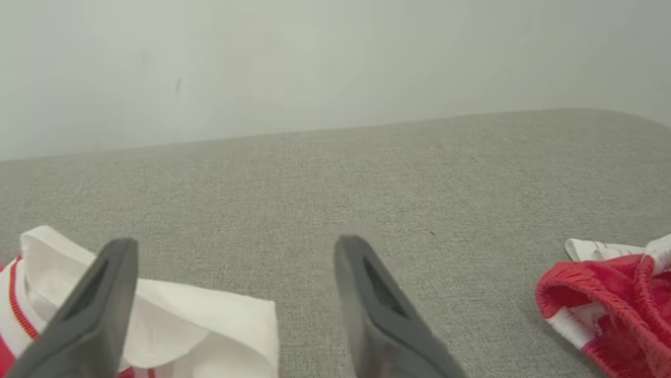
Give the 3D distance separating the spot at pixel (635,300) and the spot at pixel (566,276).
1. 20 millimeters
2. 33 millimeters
2
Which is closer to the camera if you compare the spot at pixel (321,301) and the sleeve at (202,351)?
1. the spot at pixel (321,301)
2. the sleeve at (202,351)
2
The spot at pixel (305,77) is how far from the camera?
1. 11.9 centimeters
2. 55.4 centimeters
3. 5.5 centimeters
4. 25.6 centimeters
2
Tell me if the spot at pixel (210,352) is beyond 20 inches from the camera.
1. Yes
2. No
2
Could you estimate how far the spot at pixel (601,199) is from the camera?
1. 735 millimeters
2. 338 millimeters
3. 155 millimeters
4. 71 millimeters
2
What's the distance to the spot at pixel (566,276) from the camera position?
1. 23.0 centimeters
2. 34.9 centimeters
1
